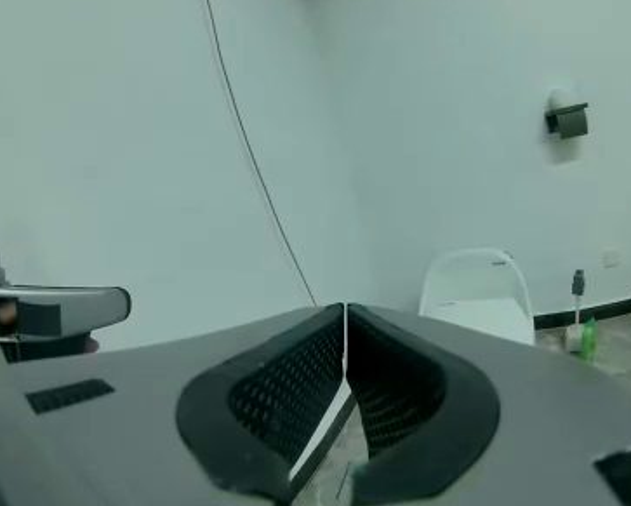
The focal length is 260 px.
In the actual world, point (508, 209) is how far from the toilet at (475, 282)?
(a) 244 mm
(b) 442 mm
(b)
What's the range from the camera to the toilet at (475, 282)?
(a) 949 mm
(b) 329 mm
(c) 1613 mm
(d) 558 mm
(a)
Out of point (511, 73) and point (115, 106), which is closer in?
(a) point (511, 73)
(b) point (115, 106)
(b)
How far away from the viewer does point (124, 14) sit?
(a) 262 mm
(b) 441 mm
(b)
